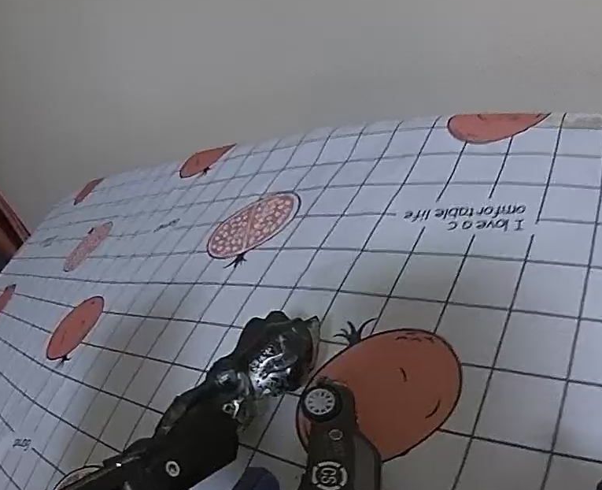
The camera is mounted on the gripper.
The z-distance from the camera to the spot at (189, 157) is 0.512 metres.
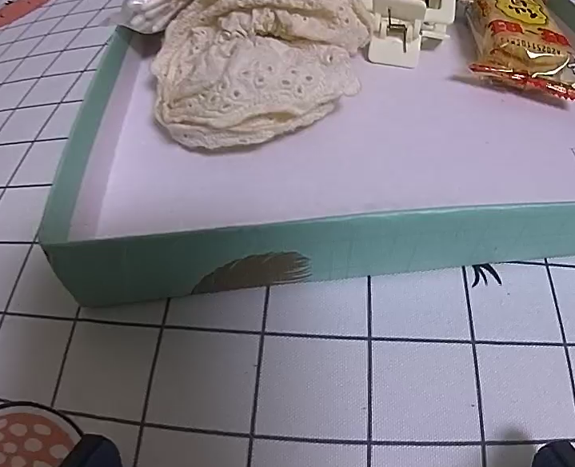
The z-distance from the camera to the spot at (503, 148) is 0.177 metres.
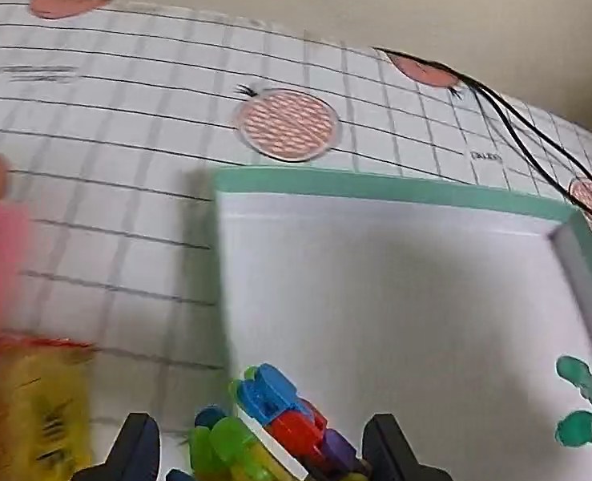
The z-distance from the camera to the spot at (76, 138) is 0.249 metres.
